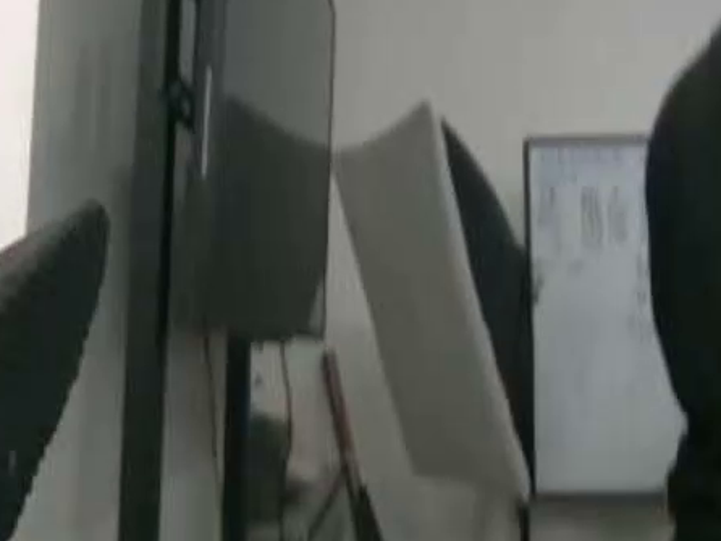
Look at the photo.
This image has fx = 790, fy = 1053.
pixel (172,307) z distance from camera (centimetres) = 100.1
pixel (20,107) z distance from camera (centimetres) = 86.5
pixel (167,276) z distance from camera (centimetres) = 97.9
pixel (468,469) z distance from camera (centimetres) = 196.8
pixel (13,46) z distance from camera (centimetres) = 87.2
